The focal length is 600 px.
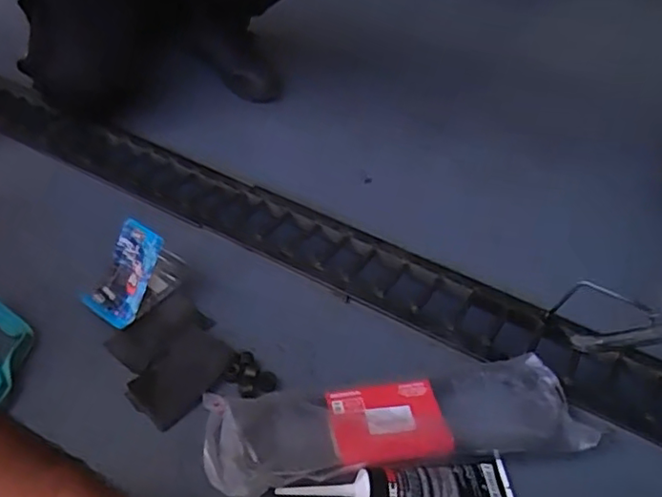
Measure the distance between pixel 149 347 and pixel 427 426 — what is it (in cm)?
33.1

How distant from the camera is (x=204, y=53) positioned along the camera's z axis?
110.1 cm

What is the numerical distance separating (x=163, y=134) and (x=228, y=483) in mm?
712

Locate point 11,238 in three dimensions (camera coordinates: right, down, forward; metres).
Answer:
(-0.437, -0.014, 0.824)

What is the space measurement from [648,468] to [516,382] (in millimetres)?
157

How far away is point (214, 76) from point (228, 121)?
0.084 meters

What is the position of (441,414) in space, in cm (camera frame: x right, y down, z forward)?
(12.0, 18.1, 64.4)

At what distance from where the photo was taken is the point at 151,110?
1066 millimetres

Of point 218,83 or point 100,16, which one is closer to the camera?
point 100,16

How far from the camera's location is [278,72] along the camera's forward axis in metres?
1.204

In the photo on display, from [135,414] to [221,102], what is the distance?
65.7cm

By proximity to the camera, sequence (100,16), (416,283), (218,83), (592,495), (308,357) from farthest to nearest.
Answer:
(218,83)
(100,16)
(416,283)
(308,357)
(592,495)

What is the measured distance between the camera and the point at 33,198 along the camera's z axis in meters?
0.893

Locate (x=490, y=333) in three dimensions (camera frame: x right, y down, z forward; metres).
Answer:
(0.216, 0.115, 0.800)

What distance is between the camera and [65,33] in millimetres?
1001

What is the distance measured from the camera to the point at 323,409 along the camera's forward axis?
62.9cm

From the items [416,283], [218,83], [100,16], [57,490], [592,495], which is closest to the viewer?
[57,490]

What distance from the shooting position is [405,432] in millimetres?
628

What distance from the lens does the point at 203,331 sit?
71.7 centimetres

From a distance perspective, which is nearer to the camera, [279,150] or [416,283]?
[416,283]

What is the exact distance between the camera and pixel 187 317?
0.739 m

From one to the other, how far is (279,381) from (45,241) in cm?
38.7
